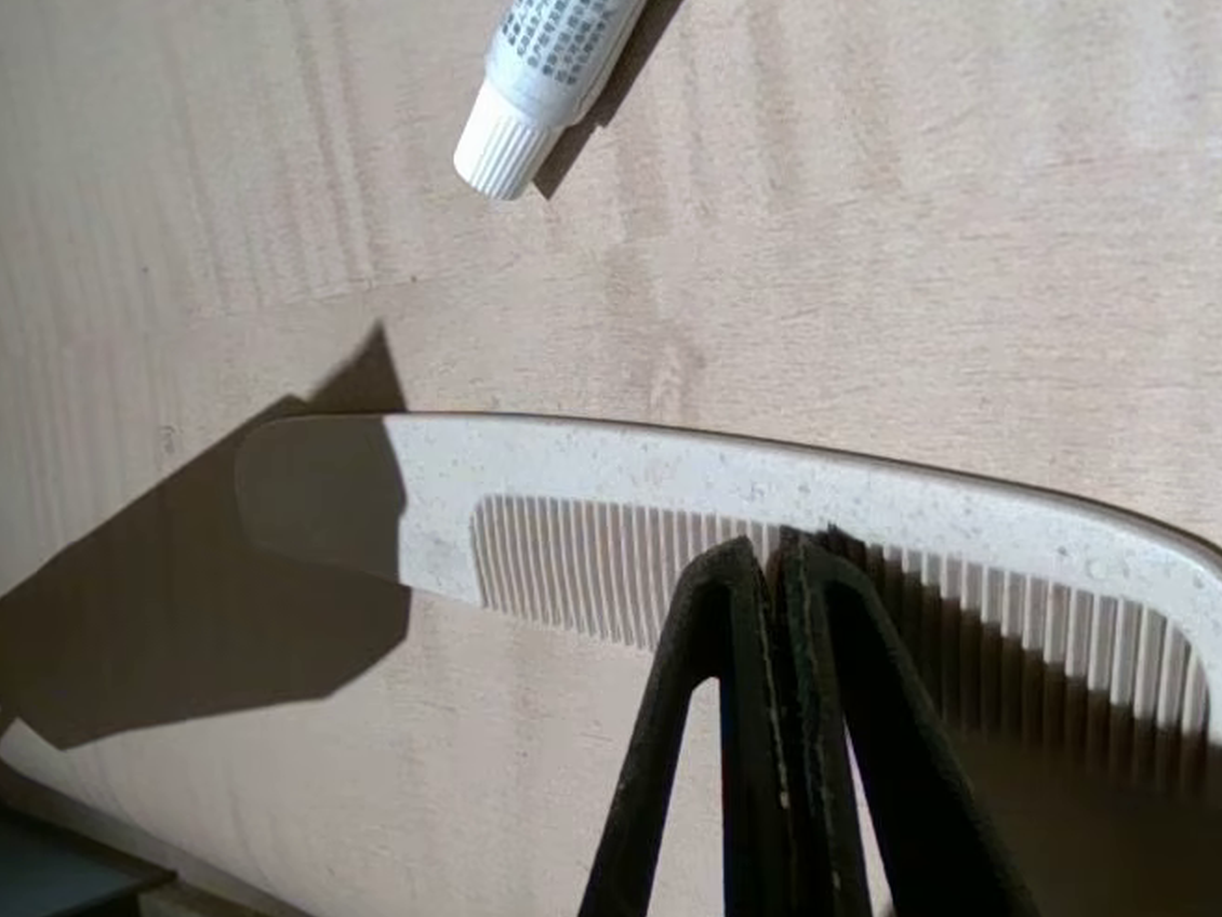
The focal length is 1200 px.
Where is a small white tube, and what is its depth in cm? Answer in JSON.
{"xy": [508, 125], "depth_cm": 13.0}
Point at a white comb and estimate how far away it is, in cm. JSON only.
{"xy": [1087, 627], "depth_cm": 10.9}
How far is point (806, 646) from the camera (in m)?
0.11
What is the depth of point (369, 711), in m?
0.20
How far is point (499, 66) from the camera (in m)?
0.13
